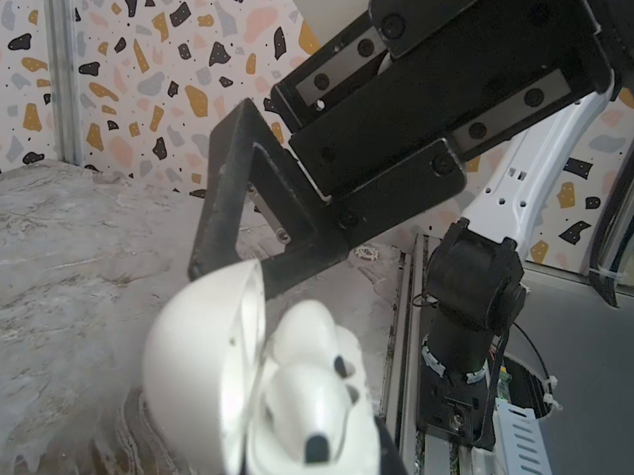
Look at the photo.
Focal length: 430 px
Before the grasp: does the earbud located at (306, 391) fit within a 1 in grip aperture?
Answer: yep
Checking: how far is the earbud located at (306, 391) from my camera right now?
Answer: 0.067 m
